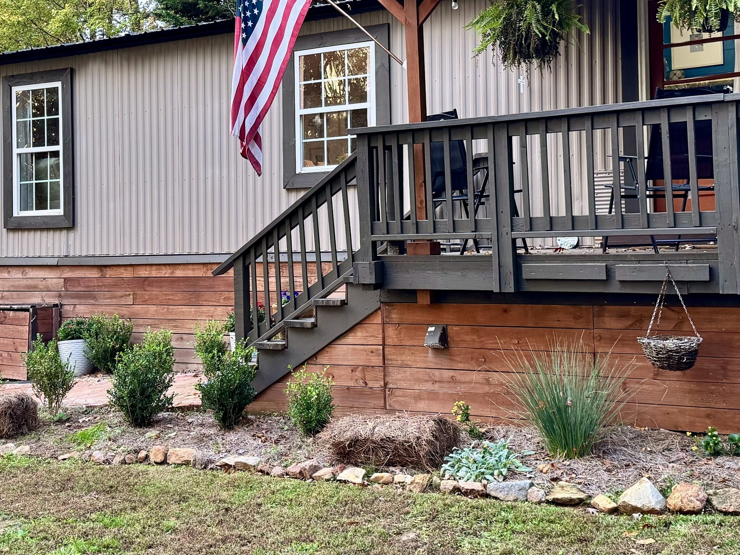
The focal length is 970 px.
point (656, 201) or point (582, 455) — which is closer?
point (582, 455)

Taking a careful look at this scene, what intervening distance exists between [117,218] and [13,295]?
159cm

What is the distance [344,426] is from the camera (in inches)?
215

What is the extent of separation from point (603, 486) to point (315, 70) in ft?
16.1

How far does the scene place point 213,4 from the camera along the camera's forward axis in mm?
17048

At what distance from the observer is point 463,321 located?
6.03m

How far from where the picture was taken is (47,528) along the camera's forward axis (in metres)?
4.54

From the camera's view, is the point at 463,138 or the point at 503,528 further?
the point at 463,138

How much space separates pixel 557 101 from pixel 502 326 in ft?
7.61

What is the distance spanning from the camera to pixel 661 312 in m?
5.47

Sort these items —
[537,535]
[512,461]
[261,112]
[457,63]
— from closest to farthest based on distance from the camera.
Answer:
[537,535], [512,461], [261,112], [457,63]

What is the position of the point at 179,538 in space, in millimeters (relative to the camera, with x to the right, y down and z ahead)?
(-850, 1156, 4358)

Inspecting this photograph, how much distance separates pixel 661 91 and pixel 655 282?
7.89ft

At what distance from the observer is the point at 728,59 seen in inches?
277

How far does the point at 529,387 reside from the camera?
537cm

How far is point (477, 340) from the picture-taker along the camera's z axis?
5996 millimetres

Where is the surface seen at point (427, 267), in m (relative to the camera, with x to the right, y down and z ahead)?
(0.35, -0.07, 5.92)

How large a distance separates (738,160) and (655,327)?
1080mm

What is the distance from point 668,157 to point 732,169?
1.26ft

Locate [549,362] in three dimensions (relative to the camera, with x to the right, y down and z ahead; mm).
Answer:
(1049, 491, 5780)

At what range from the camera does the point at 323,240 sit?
8.21 m

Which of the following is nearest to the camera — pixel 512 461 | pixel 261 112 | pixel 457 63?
pixel 512 461
